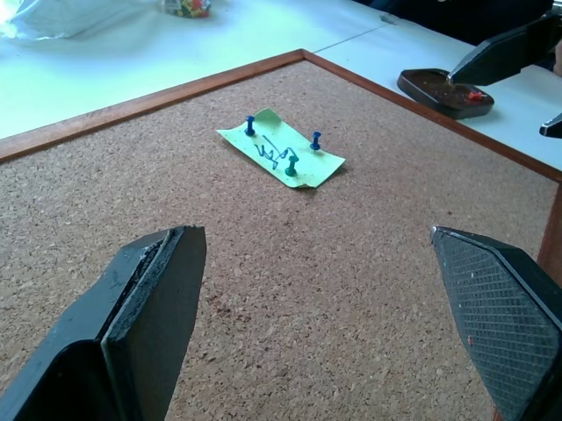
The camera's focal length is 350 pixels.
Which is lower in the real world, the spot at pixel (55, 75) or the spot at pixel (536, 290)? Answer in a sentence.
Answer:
It's the spot at pixel (55, 75).
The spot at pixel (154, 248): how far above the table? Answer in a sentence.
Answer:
It's 9.1 centimetres up.
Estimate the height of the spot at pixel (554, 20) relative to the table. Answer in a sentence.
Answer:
Its height is 11.7 centimetres.
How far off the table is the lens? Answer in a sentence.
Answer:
The camera is at 15.7 centimetres.
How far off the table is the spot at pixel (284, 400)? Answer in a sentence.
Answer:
Its height is 1.6 centimetres.
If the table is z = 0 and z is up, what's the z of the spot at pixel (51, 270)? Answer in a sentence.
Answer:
It's 1.6 centimetres up.
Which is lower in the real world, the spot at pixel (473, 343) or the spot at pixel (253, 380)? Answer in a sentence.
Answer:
The spot at pixel (253, 380) is lower.
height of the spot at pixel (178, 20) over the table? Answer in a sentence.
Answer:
It's 0.0 centimetres up.
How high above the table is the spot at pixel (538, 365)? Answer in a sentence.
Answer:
Its height is 10.2 centimetres.
